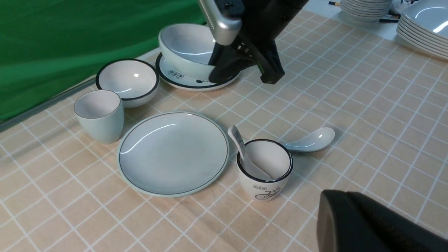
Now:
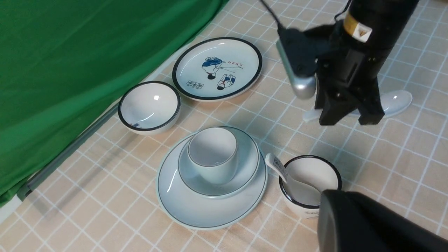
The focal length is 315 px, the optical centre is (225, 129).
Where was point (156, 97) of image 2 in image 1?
[136, 75]
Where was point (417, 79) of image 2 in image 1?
[375, 105]
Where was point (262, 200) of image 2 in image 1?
[218, 180]
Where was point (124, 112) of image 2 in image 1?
[101, 81]
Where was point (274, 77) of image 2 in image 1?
[250, 81]
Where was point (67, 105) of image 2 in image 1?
[47, 64]
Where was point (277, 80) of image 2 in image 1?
[253, 84]
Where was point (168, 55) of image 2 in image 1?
[154, 46]
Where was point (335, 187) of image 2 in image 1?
[285, 171]
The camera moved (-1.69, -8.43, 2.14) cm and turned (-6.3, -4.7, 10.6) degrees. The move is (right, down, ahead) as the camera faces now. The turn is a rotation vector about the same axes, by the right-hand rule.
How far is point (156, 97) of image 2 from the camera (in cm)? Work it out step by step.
In image 1: (136, 75)
Lens distortion: small
Corrected for the turn = (136, 75) rotated by (6.3, 4.7, -10.6) degrees = (150, 55)
Disparity in y = 55 - 97 = -42 px
Pixels from centre = 55 - 129 = -74 px
Depth = (focal length · move down - pixels from centre · move ahead) / disparity = (315 · (-8.43) - (-74) · 2.14) / (-42) = (-2655.45 - (-158.36)) / (-42) = -2497.09 / (-42) = 59.5 cm
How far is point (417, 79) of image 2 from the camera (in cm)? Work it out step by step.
In image 1: (375, 105)
Lens distortion: small
Corrected for the turn = (375, 105) rotated by (6.3, 4.7, -10.6) degrees = (400, 36)
Disparity in y = 36 - 79 = -43 px
Pixels from centre = 36 - 129 = -93 px
Depth = (focal length · move down - pixels from centre · move ahead) / disparity = (315 · (-8.43) - (-93) · 2.14) / (-43) = (-2655.45 - (-199.02)) / (-43) = -2456.43 / (-43) = 57.1 cm
